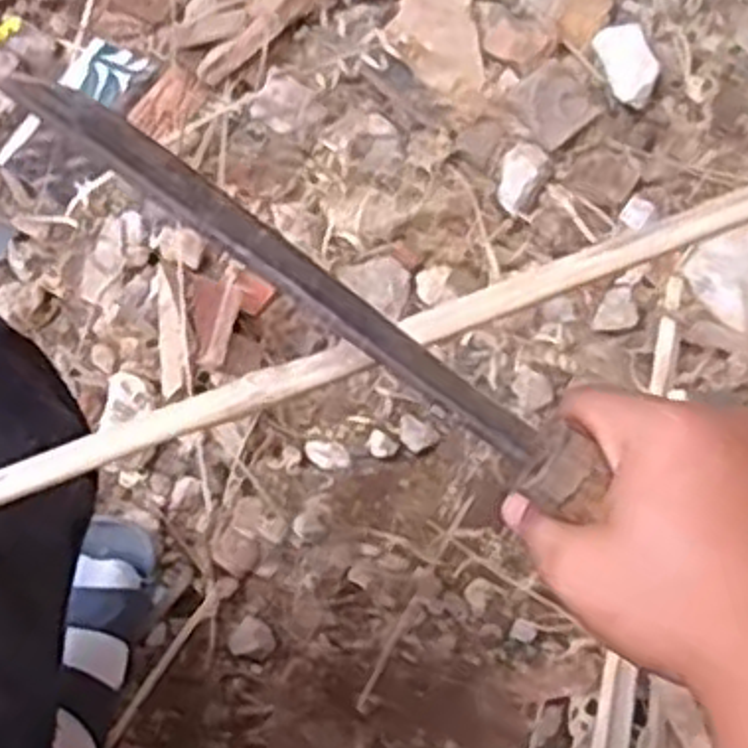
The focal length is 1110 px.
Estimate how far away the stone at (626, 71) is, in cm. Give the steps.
Opposite edges: (607, 26), (646, 105)
True span ≈ 6.8 cm
Span in pixels = sqrt((646 - 607)^2 + (105 - 26)^2) = 88 px
Depth = focal length * true span / span in pixels = 1110 * 6.8 / 88 = 85.8 cm
